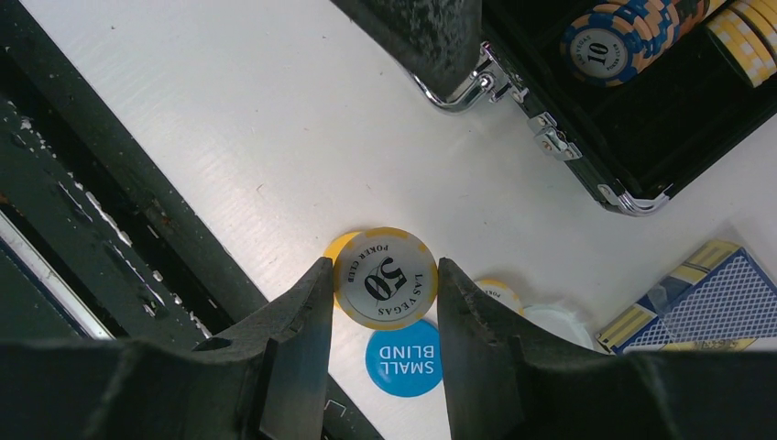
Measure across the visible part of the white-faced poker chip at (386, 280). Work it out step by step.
Real size ≈ 3.9 cm
Edge pixels: (386, 227), (386, 330)
Apparent size = 330 − 227 = 103 px
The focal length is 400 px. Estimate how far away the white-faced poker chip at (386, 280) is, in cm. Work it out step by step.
Depth = focal length × real size ÷ apparent size = 400 × 3.9 ÷ 103 = 15.1 cm
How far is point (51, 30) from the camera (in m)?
0.219
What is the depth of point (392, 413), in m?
0.248
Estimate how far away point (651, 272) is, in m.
0.236
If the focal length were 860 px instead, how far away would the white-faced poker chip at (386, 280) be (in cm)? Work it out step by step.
Depth = focal length × real size ÷ apparent size = 860 × 3.9 ÷ 103 = 32.6 cm
